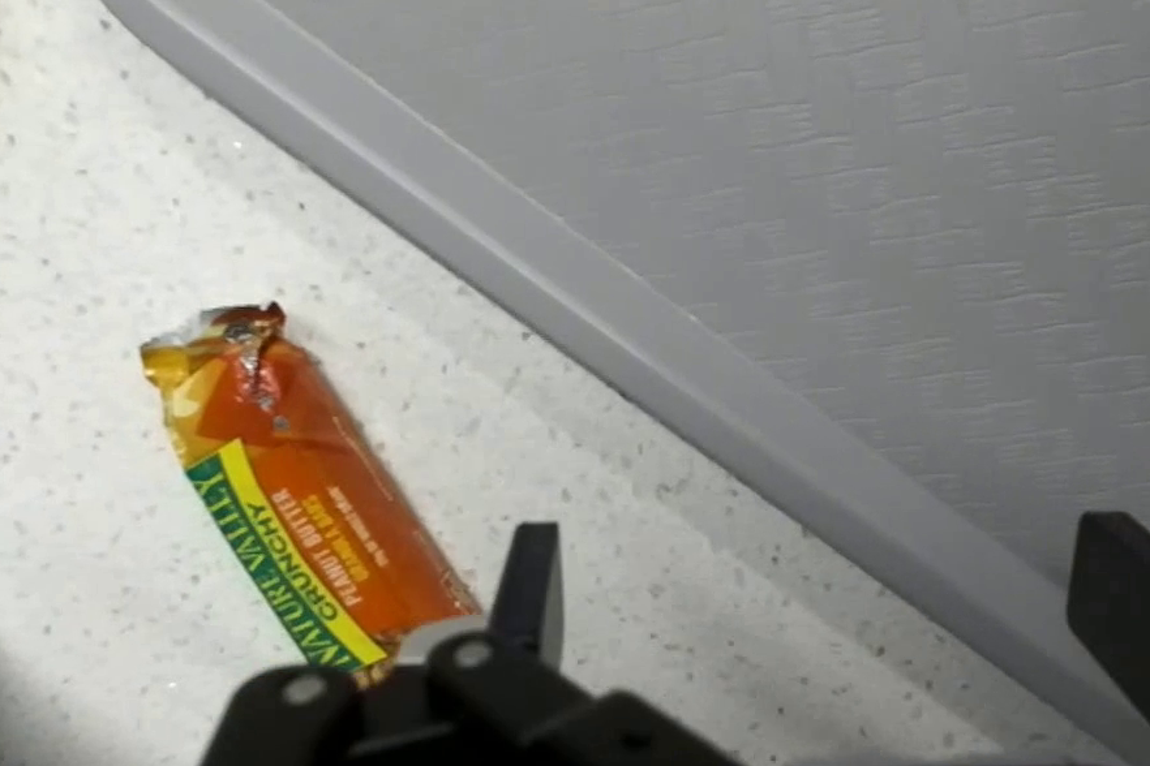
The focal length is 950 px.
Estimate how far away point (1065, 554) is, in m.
0.227
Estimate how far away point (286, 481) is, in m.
0.233
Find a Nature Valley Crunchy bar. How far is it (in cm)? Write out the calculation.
Location: (317, 511)
Edge pixels: (224, 536), (365, 442)
Apparent size = sqrt((365 - 224)^2 + (536 - 442)^2) = 169 px
True size: about 4.3 cm
Distance = focal length * true size / apparent size = 950 * 4.3 / 169 = 24.2 cm
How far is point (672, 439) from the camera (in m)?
0.239
